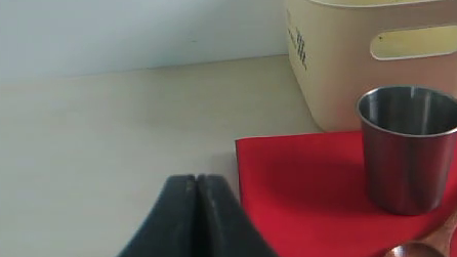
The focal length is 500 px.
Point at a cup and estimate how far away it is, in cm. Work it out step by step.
Pixel: (410, 146)
Edge pixels: (411, 86), (411, 214)
Span in the image = 214 − 86 = 128 px
Physical span ≈ 9.6 cm
Distance from the camera = focal length × physical span / span in the image = 500 × 9.6 / 128 = 37.5 cm
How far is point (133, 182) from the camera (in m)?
0.468
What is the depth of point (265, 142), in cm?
47.8
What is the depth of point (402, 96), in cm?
39.6
